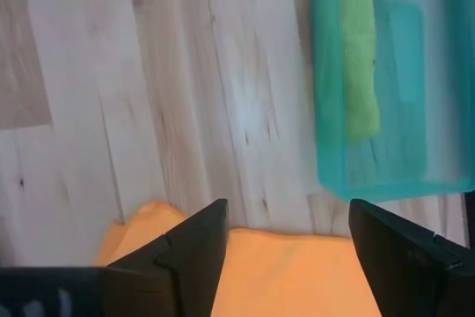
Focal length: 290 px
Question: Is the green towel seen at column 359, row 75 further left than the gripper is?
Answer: No.

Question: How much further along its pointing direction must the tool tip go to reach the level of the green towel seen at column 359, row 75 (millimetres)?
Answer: About 209 mm, forward only.

